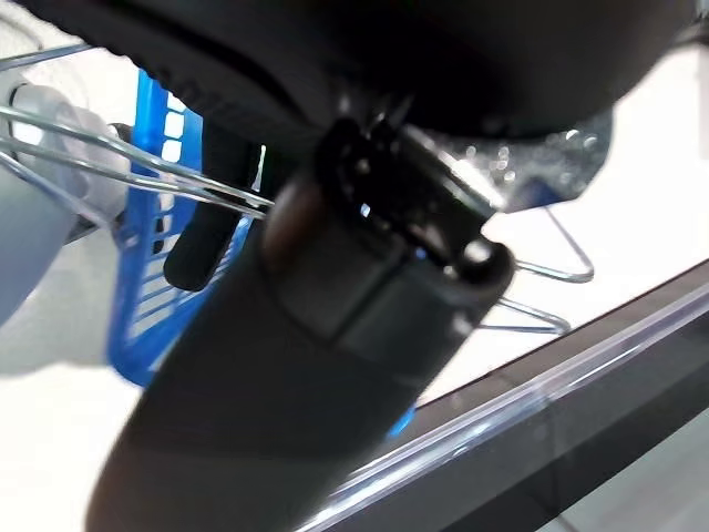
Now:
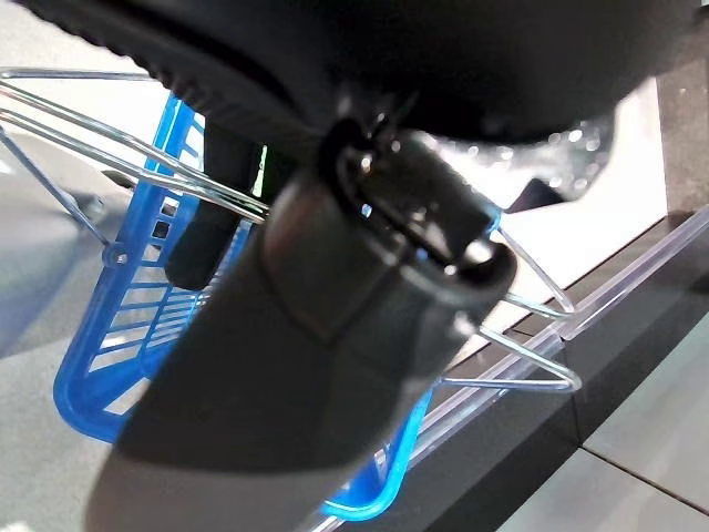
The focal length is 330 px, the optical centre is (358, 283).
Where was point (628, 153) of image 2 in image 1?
[675, 178]
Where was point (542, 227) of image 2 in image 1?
[547, 258]
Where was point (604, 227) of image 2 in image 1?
[631, 264]
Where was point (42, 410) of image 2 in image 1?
out of view
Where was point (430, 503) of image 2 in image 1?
out of view
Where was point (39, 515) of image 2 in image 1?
out of view
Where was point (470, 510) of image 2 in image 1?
out of view
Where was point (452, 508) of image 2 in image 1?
out of view
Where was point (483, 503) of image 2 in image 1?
out of view
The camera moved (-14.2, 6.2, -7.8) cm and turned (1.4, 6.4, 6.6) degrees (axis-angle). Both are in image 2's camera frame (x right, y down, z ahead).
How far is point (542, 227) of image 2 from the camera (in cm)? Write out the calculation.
In image 1: (547, 258)
Lens distortion: small
Corrected for the turn = (547, 258) rotated by (-1.4, -6.4, -6.6) degrees = (497, 249)
Disparity in x = 497 − 542 = -45 px
Pixels from centre = 497 − 358 = 139 px
Depth = (focal length × move right − pixels from centre × move ahead) / disparity = (330 × (-14.2) − 139 × (-7.8)) / (-45) = (-4686 − (-1084.2)) / (-45) = -3601.8 / (-45) = 80.0 cm
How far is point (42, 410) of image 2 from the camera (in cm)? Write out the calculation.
In image 1: out of view, so can't triangulate
Depth ≈ 43.6 cm
